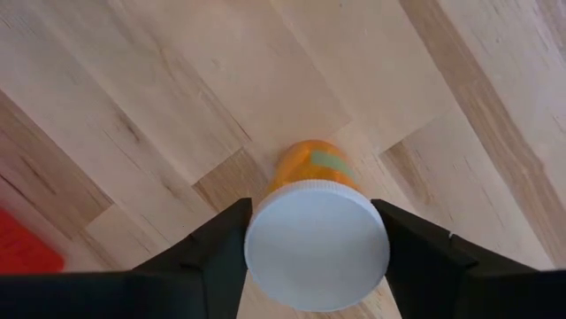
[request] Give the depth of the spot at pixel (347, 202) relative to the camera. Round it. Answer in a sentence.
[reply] Its depth is about 3 in.
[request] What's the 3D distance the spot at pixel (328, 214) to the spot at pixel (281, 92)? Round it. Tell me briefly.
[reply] Straight line: 3 in.
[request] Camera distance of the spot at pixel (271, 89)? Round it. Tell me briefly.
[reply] 5 in or so.
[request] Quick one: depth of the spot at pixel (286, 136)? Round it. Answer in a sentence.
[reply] I'd say 6 in.
